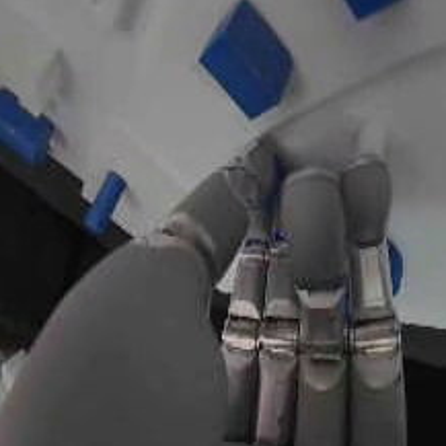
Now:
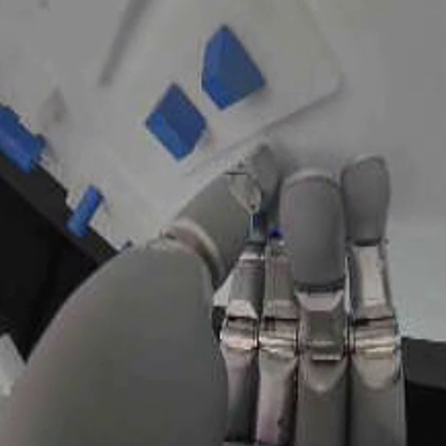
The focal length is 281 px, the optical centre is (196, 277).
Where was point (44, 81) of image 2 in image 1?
[44, 43]
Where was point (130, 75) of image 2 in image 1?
[167, 5]
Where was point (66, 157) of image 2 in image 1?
[78, 141]
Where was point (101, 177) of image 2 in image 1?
[121, 161]
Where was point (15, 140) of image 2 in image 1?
[16, 128]
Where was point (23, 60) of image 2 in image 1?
[17, 21]
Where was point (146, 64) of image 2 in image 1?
out of view
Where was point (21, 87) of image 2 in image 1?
[17, 57]
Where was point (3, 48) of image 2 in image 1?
out of view
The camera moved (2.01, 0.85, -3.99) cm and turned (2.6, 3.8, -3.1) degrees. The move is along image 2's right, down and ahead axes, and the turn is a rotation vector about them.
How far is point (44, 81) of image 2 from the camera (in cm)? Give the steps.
Same point in image 1: (44, 43)
Lens distortion: too large to triangulate
Estimated depth ≈ 15.0 cm
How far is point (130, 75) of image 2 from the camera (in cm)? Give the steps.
Same point in image 1: (167, 5)
Lens distortion: too large to triangulate
Estimated depth ≈ 11.7 cm
